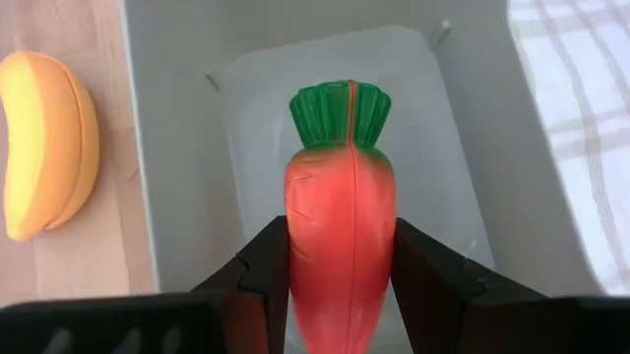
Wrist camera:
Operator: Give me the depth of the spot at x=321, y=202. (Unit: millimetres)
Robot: 87 millimetres.
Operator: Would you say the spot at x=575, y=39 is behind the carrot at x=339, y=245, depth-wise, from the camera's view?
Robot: Yes.
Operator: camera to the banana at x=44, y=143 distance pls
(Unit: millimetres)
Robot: 144 millimetres.
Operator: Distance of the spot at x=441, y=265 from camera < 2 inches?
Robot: No.
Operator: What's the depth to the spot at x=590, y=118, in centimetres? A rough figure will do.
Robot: 15 centimetres.
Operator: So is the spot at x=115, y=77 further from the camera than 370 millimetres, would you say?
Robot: No.
